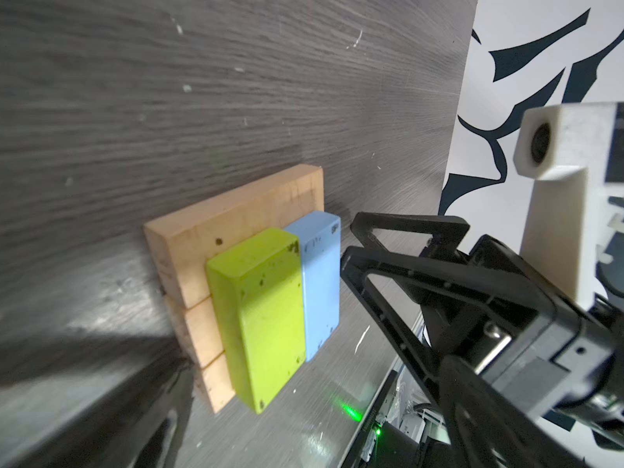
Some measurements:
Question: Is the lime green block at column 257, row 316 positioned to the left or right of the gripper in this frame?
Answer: Left

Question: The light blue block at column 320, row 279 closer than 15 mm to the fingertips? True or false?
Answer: False

